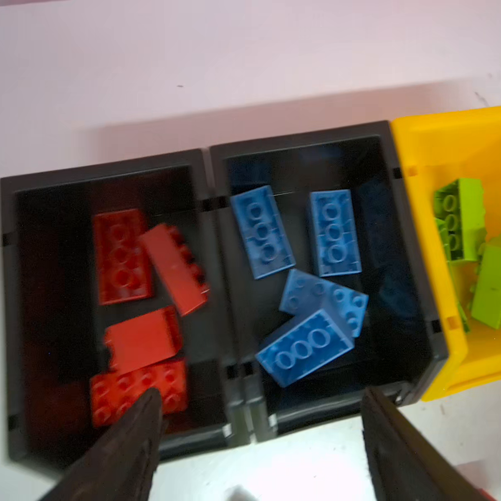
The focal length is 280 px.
**Question:** If this photo were placed immediately to the left of another photo, would the blue brick at (337, 259) be closer to the join than to this photo's outer edge?
**Answer:** yes

**Question:** For the longest reach from an image edge to the blue brick at (337, 259), should the arm enter from the left or right edge?
**Answer:** left

